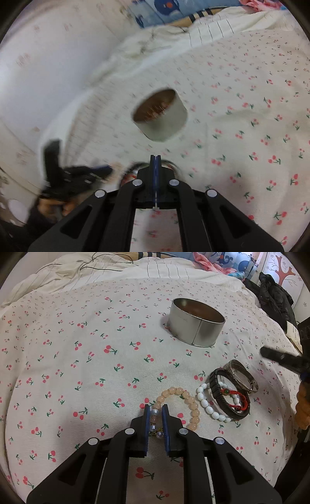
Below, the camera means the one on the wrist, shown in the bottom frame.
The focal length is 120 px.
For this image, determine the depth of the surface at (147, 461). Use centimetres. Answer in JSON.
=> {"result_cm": 9.0}
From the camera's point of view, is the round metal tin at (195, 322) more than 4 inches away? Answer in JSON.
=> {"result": true}
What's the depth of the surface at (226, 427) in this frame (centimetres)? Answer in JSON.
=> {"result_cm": 11.5}
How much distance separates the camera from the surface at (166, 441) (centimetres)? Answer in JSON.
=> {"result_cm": 7.2}
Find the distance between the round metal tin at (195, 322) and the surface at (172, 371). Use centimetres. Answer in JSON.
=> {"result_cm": 7.9}
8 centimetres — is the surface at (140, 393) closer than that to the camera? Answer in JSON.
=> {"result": false}
